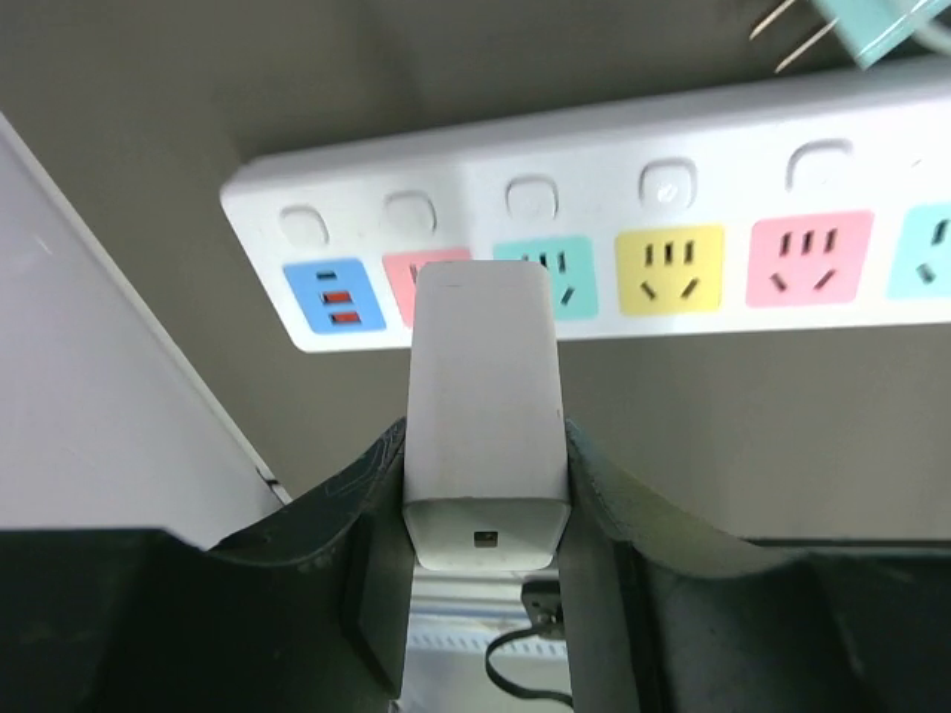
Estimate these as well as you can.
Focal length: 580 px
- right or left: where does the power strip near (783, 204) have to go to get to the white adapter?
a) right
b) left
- b
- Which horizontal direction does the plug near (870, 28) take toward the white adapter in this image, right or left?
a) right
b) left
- b
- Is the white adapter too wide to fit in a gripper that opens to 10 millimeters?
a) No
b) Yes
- b
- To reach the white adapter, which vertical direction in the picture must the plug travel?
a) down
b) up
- a
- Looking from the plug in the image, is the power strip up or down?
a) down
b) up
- a
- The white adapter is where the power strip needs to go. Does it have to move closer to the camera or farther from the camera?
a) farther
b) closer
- b
